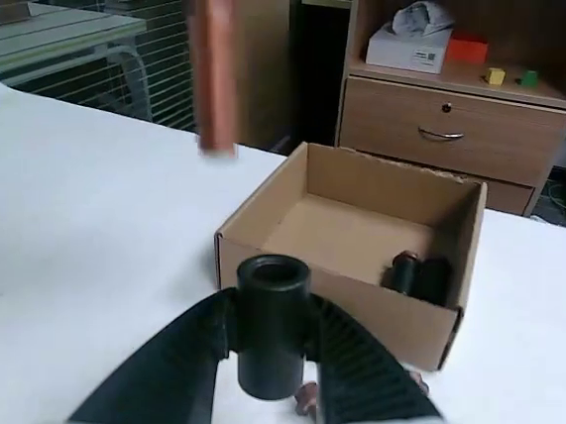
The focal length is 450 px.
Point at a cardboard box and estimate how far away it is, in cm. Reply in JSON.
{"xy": [341, 210], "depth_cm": 39.4}
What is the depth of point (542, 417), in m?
0.245
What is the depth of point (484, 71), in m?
1.118
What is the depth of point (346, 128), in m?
1.191
